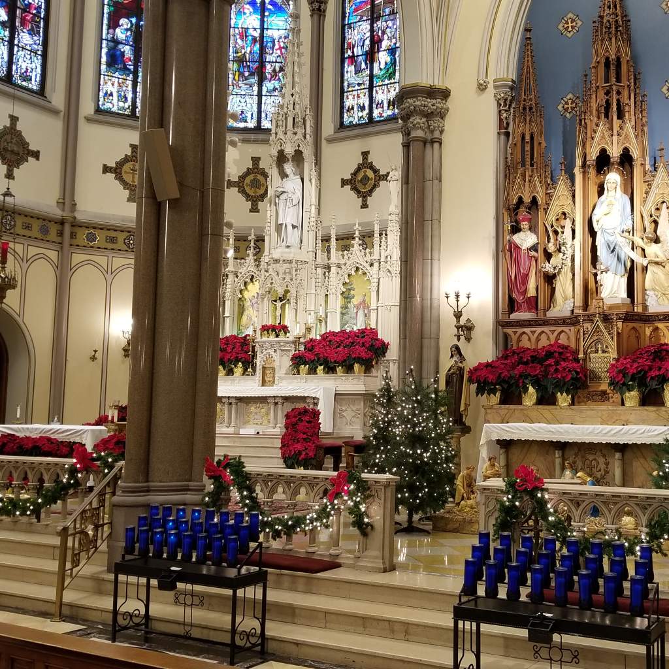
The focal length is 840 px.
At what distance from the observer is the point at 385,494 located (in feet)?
24.2

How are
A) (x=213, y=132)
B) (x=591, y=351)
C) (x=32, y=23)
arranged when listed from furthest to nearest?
(x=32, y=23) > (x=591, y=351) > (x=213, y=132)

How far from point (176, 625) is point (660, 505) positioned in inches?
158

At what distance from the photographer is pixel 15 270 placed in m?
17.7

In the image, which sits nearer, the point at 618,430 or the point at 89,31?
the point at 618,430

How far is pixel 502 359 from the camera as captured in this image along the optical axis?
41.1 feet

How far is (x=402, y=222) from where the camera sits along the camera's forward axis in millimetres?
14914

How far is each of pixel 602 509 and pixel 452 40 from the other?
10190mm

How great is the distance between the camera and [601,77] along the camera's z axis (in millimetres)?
12664

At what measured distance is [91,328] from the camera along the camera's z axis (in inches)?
750

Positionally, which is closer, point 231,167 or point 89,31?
point 231,167

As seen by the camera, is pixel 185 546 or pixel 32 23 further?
pixel 32 23

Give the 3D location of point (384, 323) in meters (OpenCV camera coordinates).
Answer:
(0.88, -0.20, 14.76)

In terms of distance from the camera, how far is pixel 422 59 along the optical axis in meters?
14.6

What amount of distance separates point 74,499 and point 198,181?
195 inches

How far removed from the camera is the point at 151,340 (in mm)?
7996

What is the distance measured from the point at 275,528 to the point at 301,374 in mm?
7072

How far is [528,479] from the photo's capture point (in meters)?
6.84

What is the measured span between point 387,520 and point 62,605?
284 cm

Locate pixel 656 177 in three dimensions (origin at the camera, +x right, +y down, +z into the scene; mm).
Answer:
(4727, -2308, 12320)

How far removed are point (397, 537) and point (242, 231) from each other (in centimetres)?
1248

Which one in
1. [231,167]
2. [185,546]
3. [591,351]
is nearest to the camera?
[185,546]

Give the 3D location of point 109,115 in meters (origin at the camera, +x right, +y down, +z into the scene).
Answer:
(-5.34, -5.19, 19.91)
